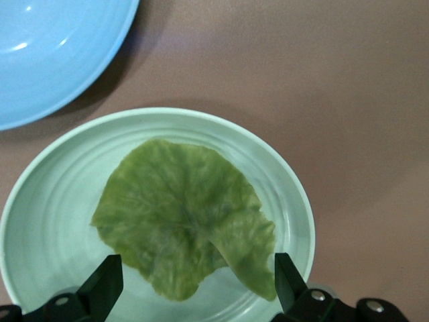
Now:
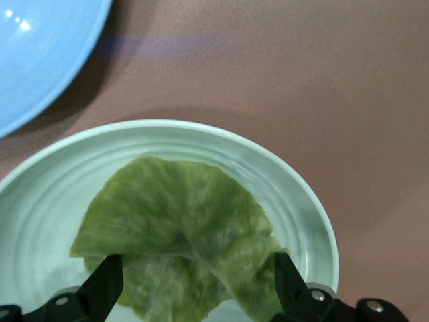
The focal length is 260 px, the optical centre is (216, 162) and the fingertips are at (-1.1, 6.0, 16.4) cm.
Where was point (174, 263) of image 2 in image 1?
[176, 232]
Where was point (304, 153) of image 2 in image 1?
[291, 143]
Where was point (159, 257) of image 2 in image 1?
[163, 226]
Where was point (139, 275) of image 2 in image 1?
[145, 241]
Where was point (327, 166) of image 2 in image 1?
[310, 154]
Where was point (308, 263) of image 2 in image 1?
[290, 238]
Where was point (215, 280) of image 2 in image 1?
[211, 249]
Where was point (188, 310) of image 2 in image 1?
[187, 273]
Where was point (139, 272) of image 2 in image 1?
[146, 238]
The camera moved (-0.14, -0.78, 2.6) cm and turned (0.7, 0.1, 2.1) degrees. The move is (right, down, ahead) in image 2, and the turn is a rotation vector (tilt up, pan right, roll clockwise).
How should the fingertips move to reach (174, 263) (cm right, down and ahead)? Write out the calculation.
Same point in image 1: (176, 232)
Lens distortion: small
With the camera's turn undone = (176, 232) rotated by (-0.7, -0.1, -2.1) degrees = (178, 237)
Parallax in y = 237 - 263 = -26 px
Pixels from centre = 237 - 162 = 75 px
Depth = (focal length · move down - pixels from centre · move ahead) / parallax = (260 · (-0.78) - 75 · 2.6) / (-26) = (-202.8 - 195) / (-26) = -397.8 / (-26) = 15.3 cm
Right of the camera = (x - centre x) · depth / focal length = (174 - 216) · 15.3 / 260 = -2.5 cm
Down from the camera = (y - centre y) · depth / focal length = (263 - 162) · 15.3 / 260 = 5.9 cm
From the fingertips = (right, down, depth) - fingertips = (-2.5, 5.9, 15.3) - (-1.1, 6.0, 16.4) = (-1.4, -0.1, -1.1) cm
Would closing now pinch that exact spot? yes
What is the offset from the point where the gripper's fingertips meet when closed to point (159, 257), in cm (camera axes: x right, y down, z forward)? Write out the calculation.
Same point in image 1: (163, 226)
Lens distortion: small
With the camera's turn undone = (163, 226) rotated by (-0.7, -0.1, -2.1) degrees = (165, 231)
Parallax in y = 231 - 257 = -26 px
Pixels from centre = 231 - 162 = 69 px
Depth = (focal length · move down - pixels from centre · move ahead) / parallax = (260 · (-0.78) - 69 · 2.6) / (-26) = (-202.8 - 179.4) / (-26) = -382.2 / (-26) = 14.7 cm
Right of the camera = (x - centre x) · depth / focal length = (159 - 216) · 14.7 / 260 = -3.2 cm
Down from the camera = (y - centre y) · depth / focal length = (257 - 162) · 14.7 / 260 = 5.4 cm
From the fingertips = (right, down, depth) - fingertips = (-3.2, 5.4, 14.7) - (-1.1, 6.0, 16.4) = (-2.1, -0.6, -1.7) cm
Would closing now pinch that exact spot? maybe
